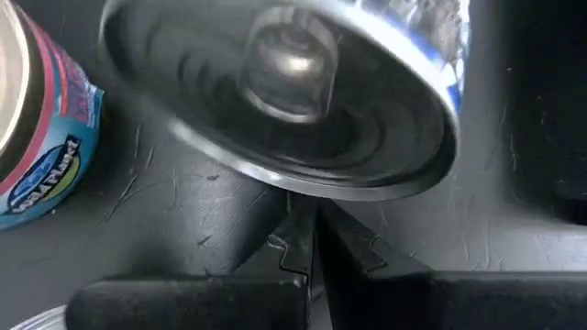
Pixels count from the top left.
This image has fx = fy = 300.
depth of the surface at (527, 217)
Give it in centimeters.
Around 13.0 centimeters.
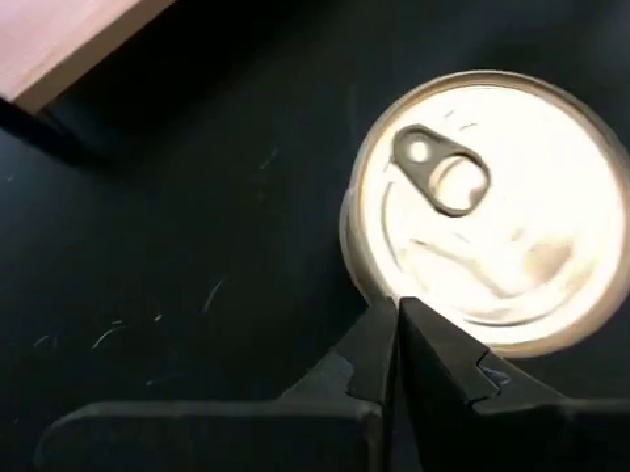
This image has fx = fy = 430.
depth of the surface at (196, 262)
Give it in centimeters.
Around 20.8 centimeters.
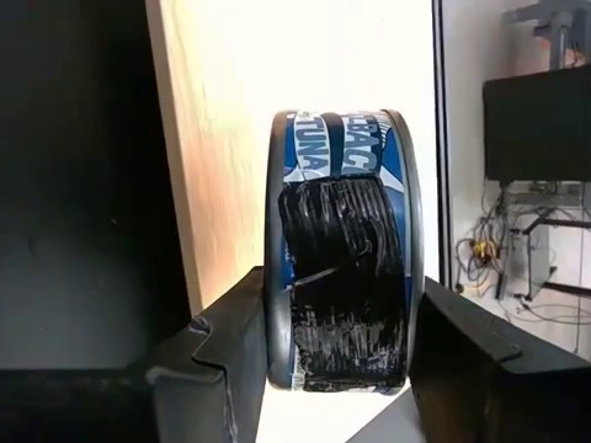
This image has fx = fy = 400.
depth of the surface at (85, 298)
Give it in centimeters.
Around 18.0 centimeters.
